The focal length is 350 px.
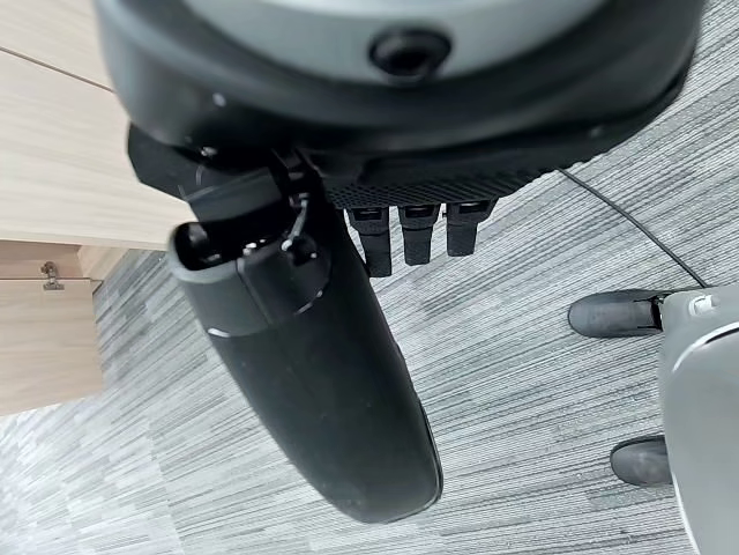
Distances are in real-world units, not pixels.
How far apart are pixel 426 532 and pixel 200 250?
79.6 centimetres

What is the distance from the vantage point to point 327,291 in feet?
0.210

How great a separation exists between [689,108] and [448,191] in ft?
2.121

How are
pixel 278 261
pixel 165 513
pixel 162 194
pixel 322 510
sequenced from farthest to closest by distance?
pixel 165 513 → pixel 322 510 → pixel 162 194 → pixel 278 261

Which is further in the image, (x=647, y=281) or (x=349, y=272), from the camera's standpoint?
(x=647, y=281)

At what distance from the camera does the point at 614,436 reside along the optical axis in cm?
52.7

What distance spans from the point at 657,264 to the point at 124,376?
1521 mm

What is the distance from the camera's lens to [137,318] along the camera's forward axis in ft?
3.942

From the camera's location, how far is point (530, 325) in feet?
1.941

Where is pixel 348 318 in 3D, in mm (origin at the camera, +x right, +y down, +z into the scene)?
(-4, 6, 68)

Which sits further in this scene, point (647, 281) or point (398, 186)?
point (647, 281)

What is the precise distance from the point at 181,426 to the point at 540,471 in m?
0.995

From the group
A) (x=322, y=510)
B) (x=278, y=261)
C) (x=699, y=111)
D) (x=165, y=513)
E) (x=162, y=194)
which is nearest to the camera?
(x=278, y=261)

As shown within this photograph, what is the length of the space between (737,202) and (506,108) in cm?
63.9

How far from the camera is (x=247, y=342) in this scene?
0.064 meters

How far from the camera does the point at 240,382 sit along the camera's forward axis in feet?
0.233

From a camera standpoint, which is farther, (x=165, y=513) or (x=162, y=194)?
(x=165, y=513)

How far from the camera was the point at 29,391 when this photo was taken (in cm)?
112.3

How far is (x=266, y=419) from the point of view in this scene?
0.245 ft

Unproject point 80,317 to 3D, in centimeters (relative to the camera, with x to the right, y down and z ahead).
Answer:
(-103.4, 10.8, 126.5)

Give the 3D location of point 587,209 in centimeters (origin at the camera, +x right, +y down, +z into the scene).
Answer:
(34.5, -12.2, 55.0)

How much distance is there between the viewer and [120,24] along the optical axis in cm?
4.1

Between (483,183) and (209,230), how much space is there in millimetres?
52
